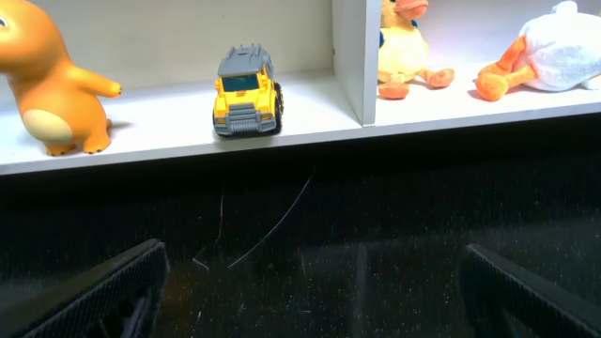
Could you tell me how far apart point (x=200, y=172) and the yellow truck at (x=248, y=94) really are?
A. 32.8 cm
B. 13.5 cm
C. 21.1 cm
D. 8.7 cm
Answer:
C.
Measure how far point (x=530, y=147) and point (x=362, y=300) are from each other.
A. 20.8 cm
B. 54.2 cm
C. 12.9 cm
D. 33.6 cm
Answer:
D.
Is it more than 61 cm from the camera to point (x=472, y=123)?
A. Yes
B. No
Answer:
B.
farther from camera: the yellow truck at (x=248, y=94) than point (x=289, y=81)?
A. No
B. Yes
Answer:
A.
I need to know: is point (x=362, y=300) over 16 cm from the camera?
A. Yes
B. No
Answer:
A.
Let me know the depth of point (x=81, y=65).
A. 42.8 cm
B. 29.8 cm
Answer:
A.
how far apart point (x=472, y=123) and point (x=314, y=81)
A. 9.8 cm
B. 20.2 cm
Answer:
B.
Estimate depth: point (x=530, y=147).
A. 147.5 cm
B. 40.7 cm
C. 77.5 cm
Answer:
B.
